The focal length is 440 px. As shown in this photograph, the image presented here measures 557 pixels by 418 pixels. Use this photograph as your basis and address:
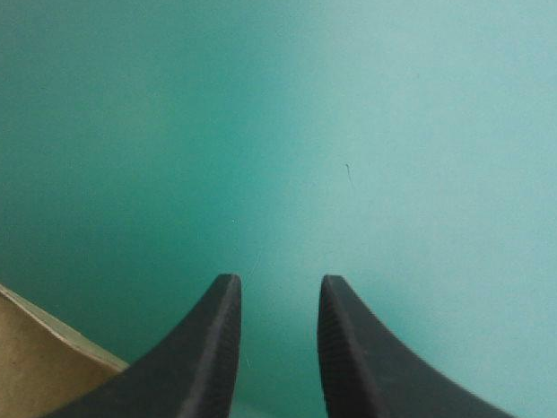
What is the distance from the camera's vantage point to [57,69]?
1.371 feet

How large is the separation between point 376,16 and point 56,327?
356 mm

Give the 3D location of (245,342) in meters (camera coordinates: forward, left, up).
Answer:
(0.324, 0.024, -0.096)

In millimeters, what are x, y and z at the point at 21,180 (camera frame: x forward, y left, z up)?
(396, 229, 25)

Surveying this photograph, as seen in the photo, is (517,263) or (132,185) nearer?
(517,263)

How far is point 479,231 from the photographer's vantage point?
30.7cm

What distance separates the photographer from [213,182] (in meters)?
0.359

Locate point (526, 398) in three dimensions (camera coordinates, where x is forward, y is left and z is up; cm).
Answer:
(28.1, -15.2, -11.6)

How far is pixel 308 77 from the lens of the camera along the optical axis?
0.361 metres

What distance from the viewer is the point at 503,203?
0.308 metres

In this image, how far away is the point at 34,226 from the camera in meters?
0.382

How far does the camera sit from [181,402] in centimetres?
6.5

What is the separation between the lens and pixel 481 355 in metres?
0.291

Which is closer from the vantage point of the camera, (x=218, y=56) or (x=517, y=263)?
(x=517, y=263)

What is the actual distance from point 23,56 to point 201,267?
286mm

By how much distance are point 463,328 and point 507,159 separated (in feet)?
0.398

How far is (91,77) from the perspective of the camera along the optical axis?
1.339 ft

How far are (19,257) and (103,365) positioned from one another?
12.4 cm

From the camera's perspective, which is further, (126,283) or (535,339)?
(126,283)

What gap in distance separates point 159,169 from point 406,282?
0.215m

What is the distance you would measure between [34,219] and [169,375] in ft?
1.199
